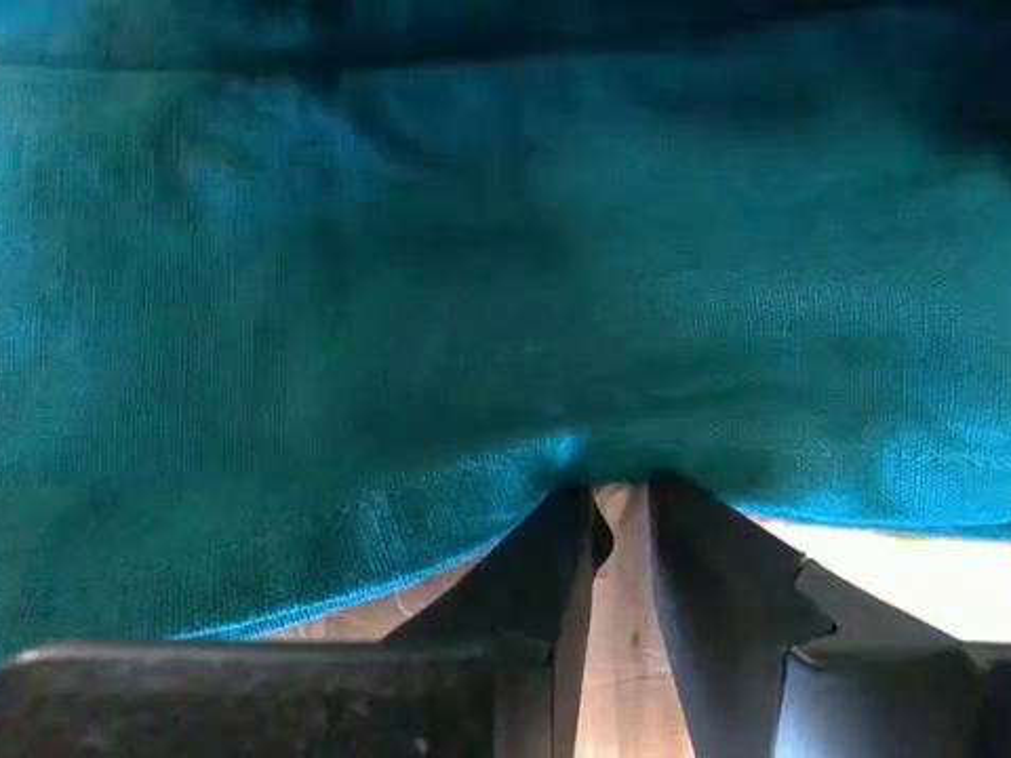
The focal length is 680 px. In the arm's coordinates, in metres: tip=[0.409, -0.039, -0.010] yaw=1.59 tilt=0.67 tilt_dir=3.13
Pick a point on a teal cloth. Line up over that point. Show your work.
Teal cloth: pixel (415, 260)
Spot straight below the gripper: (626, 505)
Error right in the image ≈ -0.035 m
Error up in the image ≈ 0.040 m
Image right, in the arm's axes = (cos(yaw), sin(yaw)) = (cos(1.59), sin(1.59)) = (-0.019, 1.000)
Image up, in the arm's axes = (-sin(yaw), cos(yaw)) = (-1.000, -0.019)
Move = error right * image right + error up * image up = -0.035 * (-0.019, 1.000) + 0.040 * (-1.000, -0.019) = (-0.039, -0.036) m
Target = tip + move = (0.409, -0.039) + (-0.039, -0.036) = (0.370, -0.075) m
Distance to move = sqrt((-0.039)^2 + (-0.036)^2) = 0.053 m
Lined up before the move (within 0.02 m)? 0.053 >= 0.02, so no
